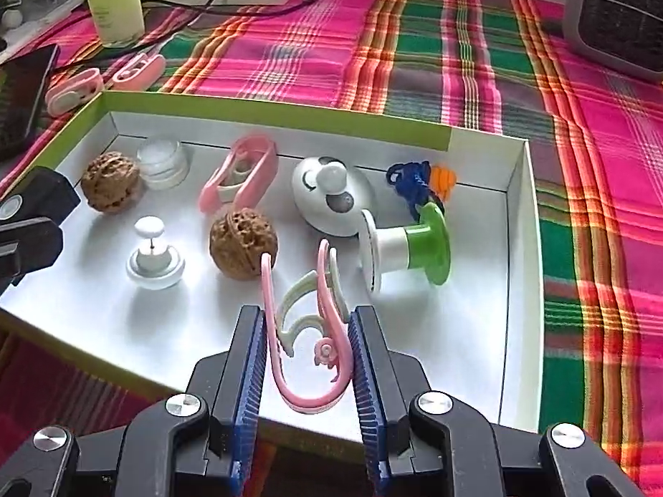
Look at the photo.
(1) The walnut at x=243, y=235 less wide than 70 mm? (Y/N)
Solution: Y
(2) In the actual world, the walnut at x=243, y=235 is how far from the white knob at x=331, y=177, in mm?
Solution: Roughly 46 mm.
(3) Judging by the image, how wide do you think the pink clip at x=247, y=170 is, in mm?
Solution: Close to 25 mm.
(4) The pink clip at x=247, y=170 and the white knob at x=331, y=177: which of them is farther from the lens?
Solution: The pink clip, I'd say.
